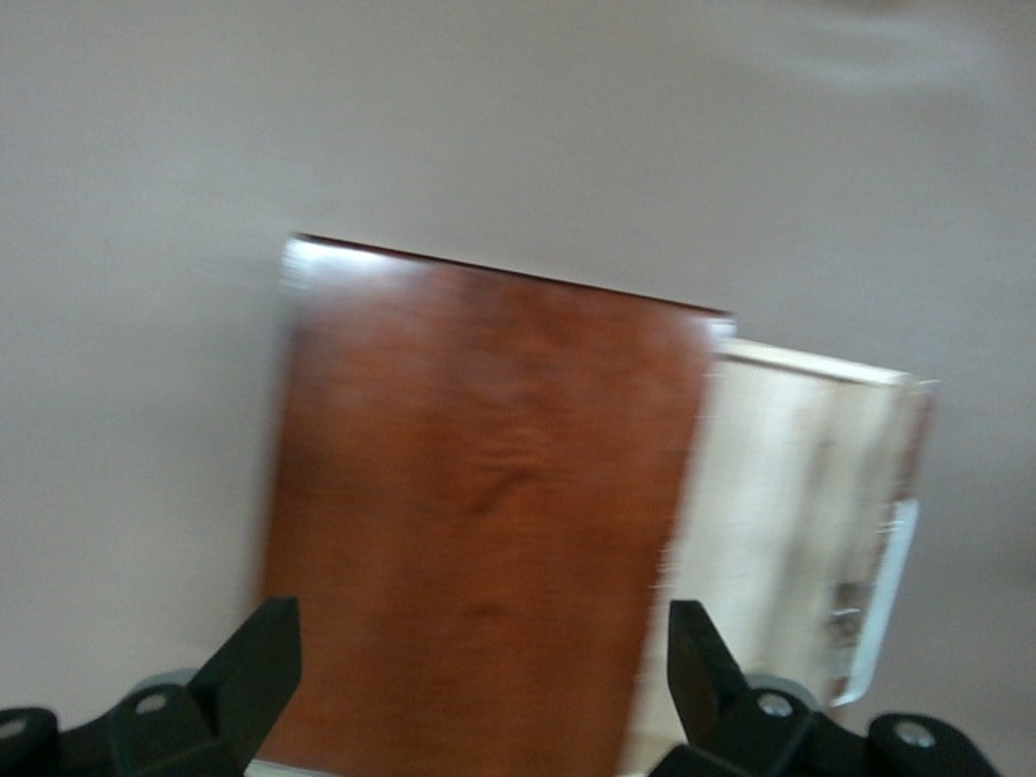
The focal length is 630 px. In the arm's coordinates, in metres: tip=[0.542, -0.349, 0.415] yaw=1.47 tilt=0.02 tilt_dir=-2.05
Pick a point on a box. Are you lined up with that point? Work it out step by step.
Box: at (486, 486)
Going straight down, the gripper lands at: (514, 471)
Error right in the picture ≈ -0.017 m
Error up in the picture ≈ -0.009 m
Picture right, in the arm's axes = (cos(yaw), sin(yaw)) = (cos(1.47), sin(1.47)) = (0.101, 0.995)
Picture up, in the arm's axes = (-sin(yaw), cos(yaw)) = (-0.995, 0.101)
Move = error right × picture right + error up × picture up = -0.017 × (0.101, 0.995) + (-0.009) × (-0.995, 0.101) = (0.007, -0.018) m
Target = tip + move = (0.542, -0.349) + (0.007, -0.018) = (0.549, -0.367) m
Distance to move = √(0.007² + (-0.018)²) = 0.019 m
Lined up (within 0.02 m)? 0.019 < 0.02, so yes
